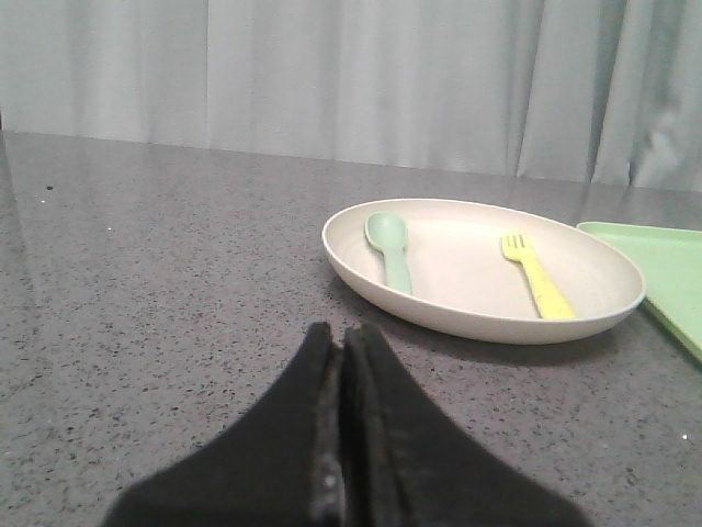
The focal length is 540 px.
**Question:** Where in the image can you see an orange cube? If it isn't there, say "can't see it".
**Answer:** can't see it

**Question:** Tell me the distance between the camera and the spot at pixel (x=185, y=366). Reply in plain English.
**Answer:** From the viewpoint of this photo, the spot at pixel (x=185, y=366) is 27.8 centimeters away.

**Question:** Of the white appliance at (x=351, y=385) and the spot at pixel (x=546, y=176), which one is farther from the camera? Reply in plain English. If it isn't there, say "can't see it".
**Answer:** can't see it

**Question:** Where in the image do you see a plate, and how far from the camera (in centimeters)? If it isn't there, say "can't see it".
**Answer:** (x=393, y=249), 42.1 centimeters

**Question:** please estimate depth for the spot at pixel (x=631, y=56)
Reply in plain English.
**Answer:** In this image, the depth of the spot at pixel (x=631, y=56) is roughly 70.8 centimeters.

